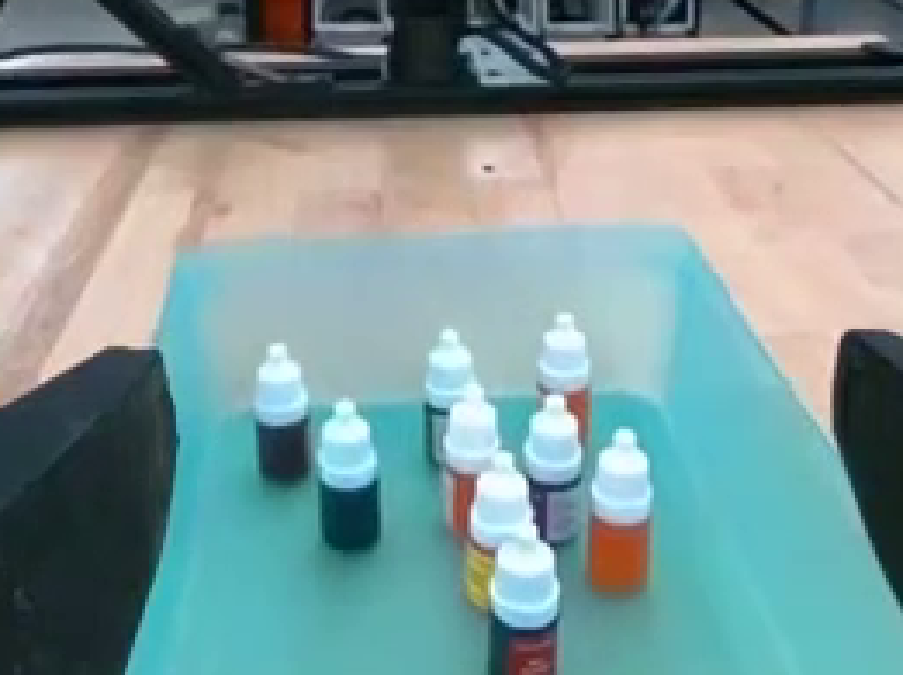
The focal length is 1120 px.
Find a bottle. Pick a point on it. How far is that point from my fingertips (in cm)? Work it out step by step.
Where the fingertips would meet: pixel (511, 371), depth ≈ 10.9 cm
Bottle: pixel (624, 469), depth ≈ 32.0 cm
Forward = object depth - fingertip depth = 32.0 - 10.9 = 21.1 cm
Right of the fingertips ≈ 5.3 cm
Down from the fingertips ≈ 6.4 cm
Total distance = √(forward² + right² + down²) = √(21.1² + 5.3² + 6.4²) = 22.7 cm
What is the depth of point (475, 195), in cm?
61.4
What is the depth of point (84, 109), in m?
0.742
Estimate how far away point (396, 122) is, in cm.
72.5
